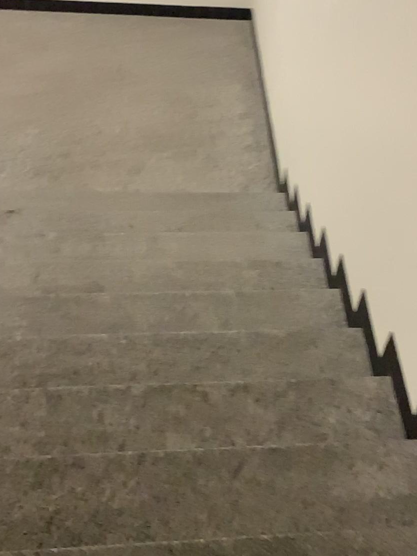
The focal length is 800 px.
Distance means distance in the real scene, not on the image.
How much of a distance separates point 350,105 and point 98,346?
1246mm

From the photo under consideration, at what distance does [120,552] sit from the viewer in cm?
184

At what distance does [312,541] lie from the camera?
188 cm

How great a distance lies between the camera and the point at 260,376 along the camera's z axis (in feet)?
8.55

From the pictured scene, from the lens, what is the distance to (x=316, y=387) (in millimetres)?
2547

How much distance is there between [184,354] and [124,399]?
1.07ft

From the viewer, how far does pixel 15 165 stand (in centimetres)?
446

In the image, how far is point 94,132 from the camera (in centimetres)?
487

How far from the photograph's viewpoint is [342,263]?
313 cm

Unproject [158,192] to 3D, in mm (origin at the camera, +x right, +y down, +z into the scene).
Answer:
(-262, -451, 4244)

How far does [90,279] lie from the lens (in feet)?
10.6

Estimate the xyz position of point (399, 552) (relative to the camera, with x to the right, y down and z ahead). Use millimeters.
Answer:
(433, 624, 1842)

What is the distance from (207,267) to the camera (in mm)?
3347

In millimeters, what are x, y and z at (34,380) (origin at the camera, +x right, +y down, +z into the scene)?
(-535, 314, 2547)

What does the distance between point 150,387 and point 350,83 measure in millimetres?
1316
